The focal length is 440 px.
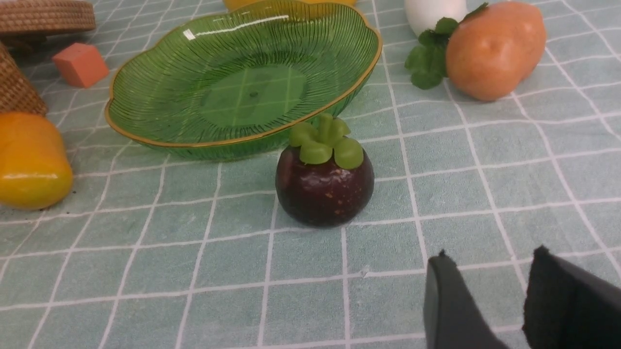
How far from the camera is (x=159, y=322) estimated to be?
0.848 ft

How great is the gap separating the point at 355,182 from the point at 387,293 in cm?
6.5

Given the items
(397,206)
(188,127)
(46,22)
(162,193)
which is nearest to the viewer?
(397,206)

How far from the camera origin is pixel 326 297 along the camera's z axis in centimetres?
25.0

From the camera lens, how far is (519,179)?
287 mm

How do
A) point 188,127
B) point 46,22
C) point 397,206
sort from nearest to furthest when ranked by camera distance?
point 397,206 → point 188,127 → point 46,22

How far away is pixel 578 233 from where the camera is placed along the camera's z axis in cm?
25.0

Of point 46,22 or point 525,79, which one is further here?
point 46,22

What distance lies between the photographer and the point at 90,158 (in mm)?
392

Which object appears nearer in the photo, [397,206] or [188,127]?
[397,206]

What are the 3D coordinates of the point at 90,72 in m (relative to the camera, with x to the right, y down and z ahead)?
(-0.259, -0.124, 0.499)

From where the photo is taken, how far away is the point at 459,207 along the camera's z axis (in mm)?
279

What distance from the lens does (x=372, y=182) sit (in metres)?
0.275

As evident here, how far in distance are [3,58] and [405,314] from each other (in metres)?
0.432

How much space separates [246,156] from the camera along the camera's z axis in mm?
350

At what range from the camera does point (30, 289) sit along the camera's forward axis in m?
0.295

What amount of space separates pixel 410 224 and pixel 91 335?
202 millimetres

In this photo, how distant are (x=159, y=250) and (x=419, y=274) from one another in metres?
0.173

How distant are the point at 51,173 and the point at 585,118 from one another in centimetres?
39.0

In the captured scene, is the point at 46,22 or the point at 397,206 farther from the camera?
the point at 46,22

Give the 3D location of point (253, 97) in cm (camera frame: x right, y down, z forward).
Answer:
(-6.3, -8.1, 42.1)

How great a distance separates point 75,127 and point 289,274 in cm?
30.3

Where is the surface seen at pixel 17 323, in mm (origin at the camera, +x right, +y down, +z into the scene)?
(-190, 89, 276)
